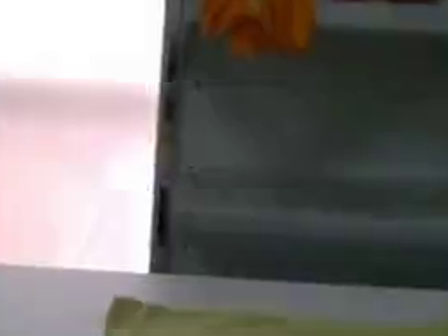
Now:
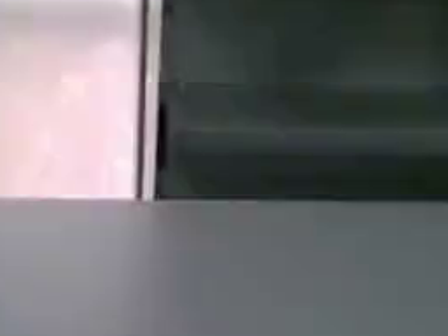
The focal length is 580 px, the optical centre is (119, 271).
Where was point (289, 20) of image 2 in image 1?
[303, 113]
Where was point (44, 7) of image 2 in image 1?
[72, 96]
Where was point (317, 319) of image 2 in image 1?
out of view
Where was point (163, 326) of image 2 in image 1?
out of view
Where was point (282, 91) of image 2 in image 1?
[295, 181]
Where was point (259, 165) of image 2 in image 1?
[273, 251]
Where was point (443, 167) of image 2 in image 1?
out of view
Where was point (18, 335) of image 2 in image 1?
out of view
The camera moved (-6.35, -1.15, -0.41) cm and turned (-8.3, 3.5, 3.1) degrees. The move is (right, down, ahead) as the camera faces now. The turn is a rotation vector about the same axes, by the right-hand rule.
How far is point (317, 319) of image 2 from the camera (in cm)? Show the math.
In image 1: out of view, so can't triangulate
Depth by eye ≈ 36.4 cm
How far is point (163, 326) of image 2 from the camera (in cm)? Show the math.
In image 1: out of view, so can't triangulate
Depth by eye ≈ 35.3 cm
